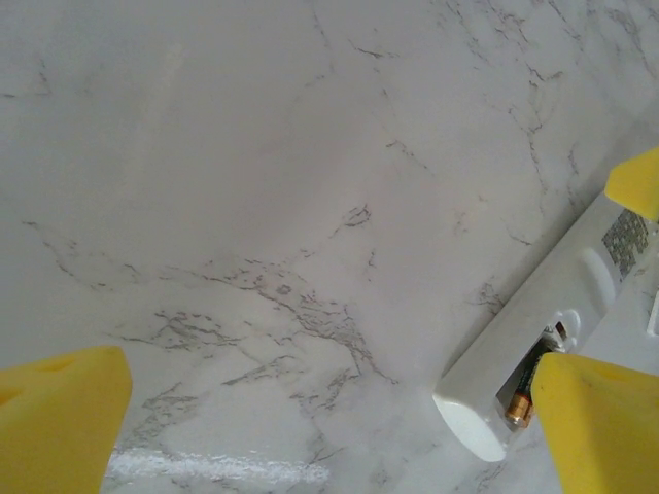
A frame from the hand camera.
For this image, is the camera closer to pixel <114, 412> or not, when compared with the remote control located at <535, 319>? yes
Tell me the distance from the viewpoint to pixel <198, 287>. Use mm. Looks like 145 millimetres.
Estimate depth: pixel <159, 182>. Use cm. 13.8 centimetres, roughly.
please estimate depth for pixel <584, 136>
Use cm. Around 24.1 centimetres.
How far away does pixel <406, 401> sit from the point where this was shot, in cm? 18.8 centimetres or so.
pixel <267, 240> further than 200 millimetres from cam no
